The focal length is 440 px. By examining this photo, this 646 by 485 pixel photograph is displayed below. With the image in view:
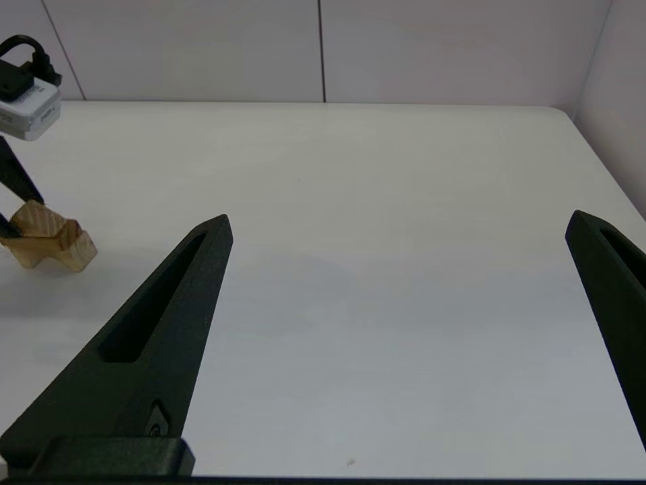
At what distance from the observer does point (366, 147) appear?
0.581 meters

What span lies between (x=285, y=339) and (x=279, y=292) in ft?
0.174

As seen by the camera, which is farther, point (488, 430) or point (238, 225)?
point (238, 225)

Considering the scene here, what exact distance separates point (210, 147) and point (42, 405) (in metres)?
0.562

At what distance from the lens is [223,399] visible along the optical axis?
0.304 metres

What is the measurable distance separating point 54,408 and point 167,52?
67.7cm

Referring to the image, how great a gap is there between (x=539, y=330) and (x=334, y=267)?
180 millimetres

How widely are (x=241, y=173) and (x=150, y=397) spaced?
48.3 cm

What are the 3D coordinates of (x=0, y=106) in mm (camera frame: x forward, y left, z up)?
(298, 208, 88)

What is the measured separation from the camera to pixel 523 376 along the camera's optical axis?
0.982 ft

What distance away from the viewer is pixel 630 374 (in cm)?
8.6

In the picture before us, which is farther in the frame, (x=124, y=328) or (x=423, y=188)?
(x=423, y=188)

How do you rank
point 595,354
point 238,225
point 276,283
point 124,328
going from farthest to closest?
point 238,225 > point 276,283 > point 595,354 > point 124,328

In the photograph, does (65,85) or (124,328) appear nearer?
(124,328)

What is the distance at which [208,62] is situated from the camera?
0.651 m

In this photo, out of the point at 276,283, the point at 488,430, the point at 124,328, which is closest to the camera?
the point at 124,328

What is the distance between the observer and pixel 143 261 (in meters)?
0.423

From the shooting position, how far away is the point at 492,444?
264mm

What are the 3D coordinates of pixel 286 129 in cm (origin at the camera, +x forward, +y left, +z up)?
(63.6, 5.2, 16.3)

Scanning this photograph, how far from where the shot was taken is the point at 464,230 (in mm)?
433

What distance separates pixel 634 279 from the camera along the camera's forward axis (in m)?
0.088

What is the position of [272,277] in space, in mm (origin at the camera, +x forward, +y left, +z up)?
(395, 44, -31)

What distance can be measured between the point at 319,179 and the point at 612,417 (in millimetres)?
371
